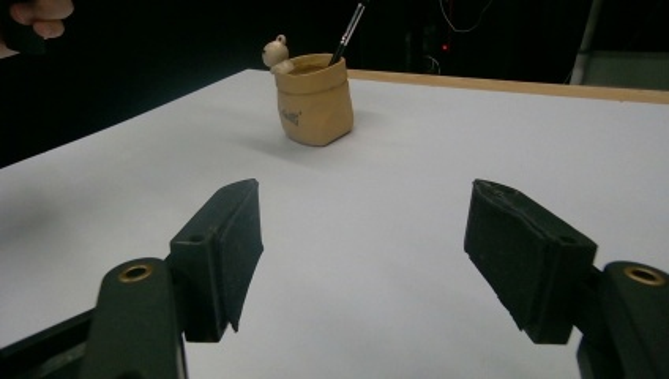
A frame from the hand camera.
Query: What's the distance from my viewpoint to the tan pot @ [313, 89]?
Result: 0.323 m
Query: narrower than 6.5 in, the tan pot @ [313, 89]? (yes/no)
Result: yes
